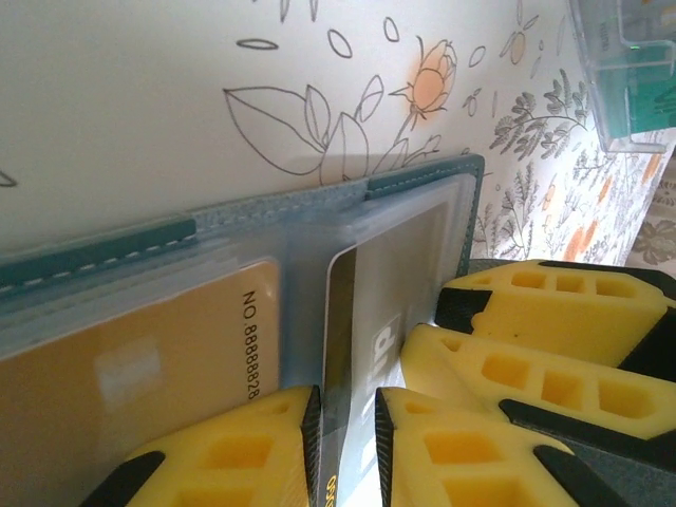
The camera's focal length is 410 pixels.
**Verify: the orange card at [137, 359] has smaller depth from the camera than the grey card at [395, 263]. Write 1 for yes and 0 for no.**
1

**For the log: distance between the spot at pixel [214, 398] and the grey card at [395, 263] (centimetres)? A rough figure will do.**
Approx. 5 cm.

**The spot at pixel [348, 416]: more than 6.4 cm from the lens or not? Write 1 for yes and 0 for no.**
1

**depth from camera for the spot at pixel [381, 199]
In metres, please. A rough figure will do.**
Approx. 0.10 m.

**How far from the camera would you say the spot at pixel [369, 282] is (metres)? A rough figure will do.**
Approx. 0.09 m.

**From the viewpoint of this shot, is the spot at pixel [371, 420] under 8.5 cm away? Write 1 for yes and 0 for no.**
0

